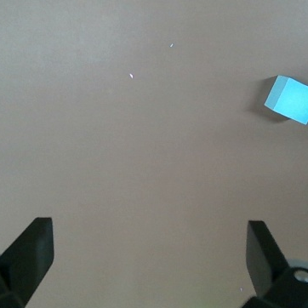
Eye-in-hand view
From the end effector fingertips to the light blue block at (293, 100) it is 43.2 centimetres.
